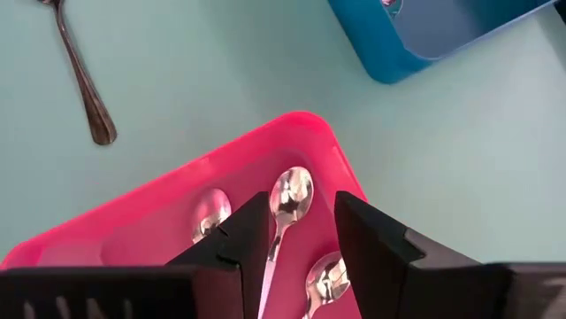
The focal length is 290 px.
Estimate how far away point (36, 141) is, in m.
0.213
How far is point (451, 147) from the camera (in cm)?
23.0
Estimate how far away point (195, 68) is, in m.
0.225
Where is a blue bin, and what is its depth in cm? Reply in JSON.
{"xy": [401, 42], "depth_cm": 16.5}
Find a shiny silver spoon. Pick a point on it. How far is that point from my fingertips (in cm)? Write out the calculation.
Where the fingertips would meet: at (309, 212), depth ≈ 10.9 cm
Shiny silver spoon: at (327, 283), depth ≈ 19.7 cm
Ahead = object depth - fingertip depth = 19.7 - 10.9 = 8.8 cm
Right of the fingertips ≈ 2.1 cm
Down from the fingertips ≈ 6.4 cm
Total distance = √(ahead² + right² + down²) = √(8.8² + 2.1² + 6.4²) = 11.1 cm
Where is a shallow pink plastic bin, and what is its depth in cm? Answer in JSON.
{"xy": [133, 231], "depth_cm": 20.8}
